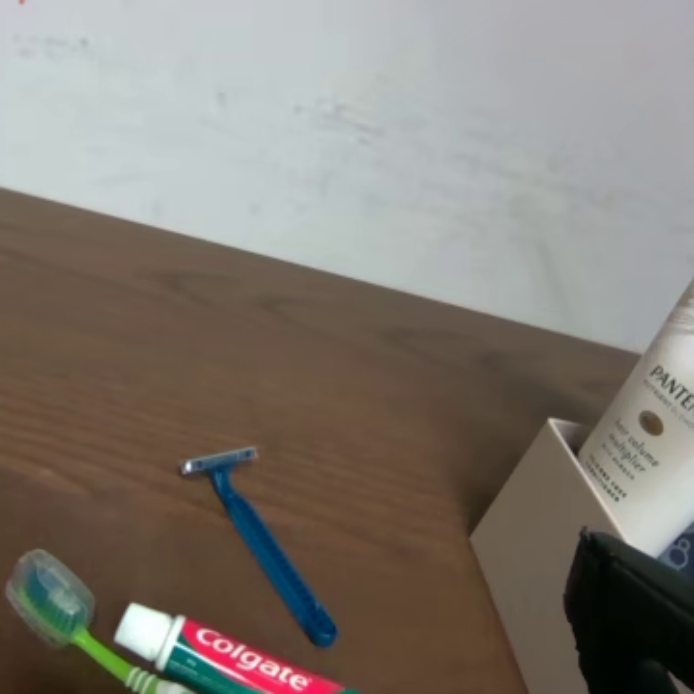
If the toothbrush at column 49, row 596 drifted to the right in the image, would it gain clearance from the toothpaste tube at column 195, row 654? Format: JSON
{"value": "no"}
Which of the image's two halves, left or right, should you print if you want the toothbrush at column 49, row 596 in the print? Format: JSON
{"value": "left"}
